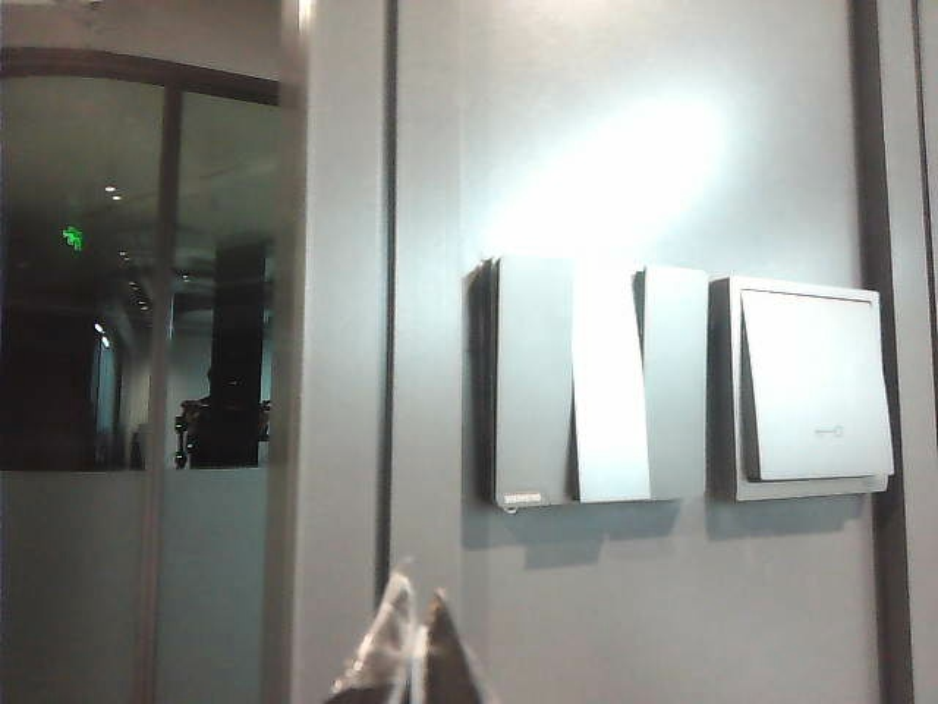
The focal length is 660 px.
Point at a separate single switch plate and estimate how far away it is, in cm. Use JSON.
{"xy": [806, 387], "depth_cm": 27.4}
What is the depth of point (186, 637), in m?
2.217
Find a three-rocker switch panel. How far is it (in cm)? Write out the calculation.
Pixel: (601, 385)
Edge pixels: (595, 263), (595, 502)
Size in the image = 502 - 263 = 239 px
Real size ≈ 8.5 cm
Depth = focal length * real size / size in the image = 660 * 8.5 / 239 = 23.5 cm
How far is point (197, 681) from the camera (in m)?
2.217
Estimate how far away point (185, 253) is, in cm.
242.6
